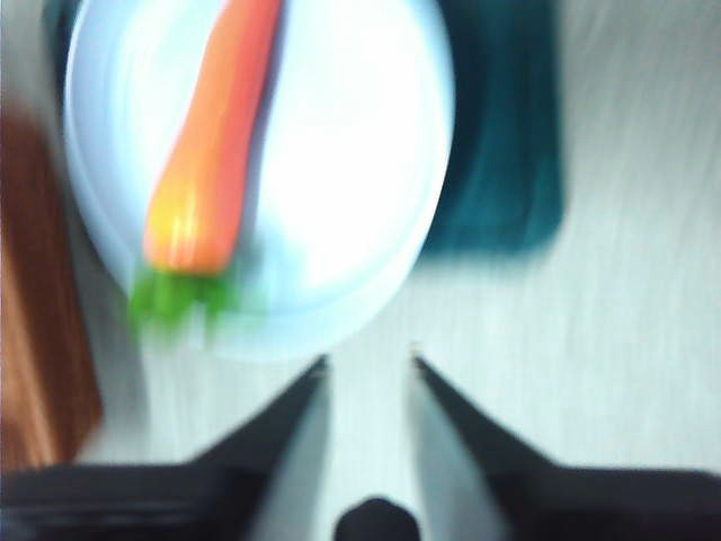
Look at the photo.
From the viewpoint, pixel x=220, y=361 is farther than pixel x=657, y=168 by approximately 112 mm.
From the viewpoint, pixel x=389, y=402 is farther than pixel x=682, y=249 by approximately 69 mm.
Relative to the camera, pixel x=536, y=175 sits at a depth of 197 mm.
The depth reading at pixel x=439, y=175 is 190 mm.
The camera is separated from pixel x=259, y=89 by 219 mm.
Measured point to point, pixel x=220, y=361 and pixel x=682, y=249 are 236 mm apart.
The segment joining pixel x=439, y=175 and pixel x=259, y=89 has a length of 89 mm.
